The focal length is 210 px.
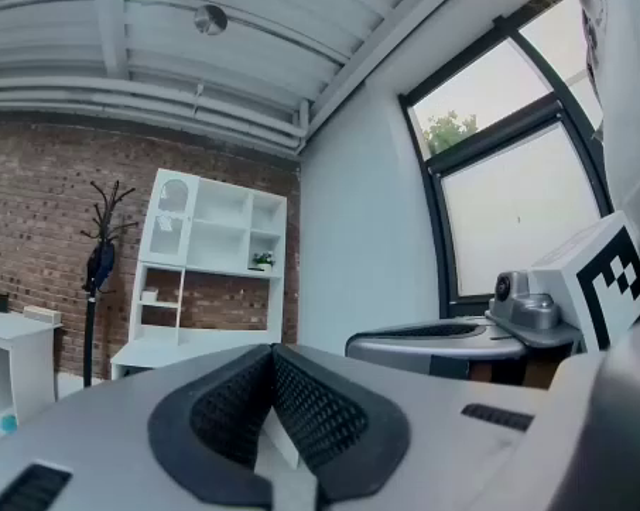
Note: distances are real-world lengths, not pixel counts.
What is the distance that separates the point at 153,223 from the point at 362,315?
1.484 meters

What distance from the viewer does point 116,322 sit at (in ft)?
3.543

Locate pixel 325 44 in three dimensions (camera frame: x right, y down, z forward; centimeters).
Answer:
(14.4, -165.9, 128.1)

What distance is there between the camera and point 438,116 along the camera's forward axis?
132.3 centimetres

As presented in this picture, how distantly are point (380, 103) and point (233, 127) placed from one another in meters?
1.230

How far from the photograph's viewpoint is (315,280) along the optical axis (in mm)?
1849

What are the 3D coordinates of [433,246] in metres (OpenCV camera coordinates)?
(0.682, -0.048, 1.276)

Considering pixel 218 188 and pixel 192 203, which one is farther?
pixel 218 188

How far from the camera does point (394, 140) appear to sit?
50.73 inches

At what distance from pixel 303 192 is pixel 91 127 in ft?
7.196

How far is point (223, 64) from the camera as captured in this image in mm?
1299

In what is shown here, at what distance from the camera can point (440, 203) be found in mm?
1294

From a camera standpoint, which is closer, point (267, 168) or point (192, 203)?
point (192, 203)

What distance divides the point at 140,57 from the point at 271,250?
2.116 metres

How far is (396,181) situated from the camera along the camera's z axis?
4.229 ft

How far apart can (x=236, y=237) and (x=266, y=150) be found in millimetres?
1055

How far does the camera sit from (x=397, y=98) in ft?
4.937

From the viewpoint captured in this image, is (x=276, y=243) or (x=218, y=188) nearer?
(x=218, y=188)

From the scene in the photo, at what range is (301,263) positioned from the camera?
2061 mm

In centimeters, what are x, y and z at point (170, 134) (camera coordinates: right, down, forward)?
(-132.9, -112.3, 147.1)

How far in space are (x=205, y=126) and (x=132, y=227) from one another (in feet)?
3.642
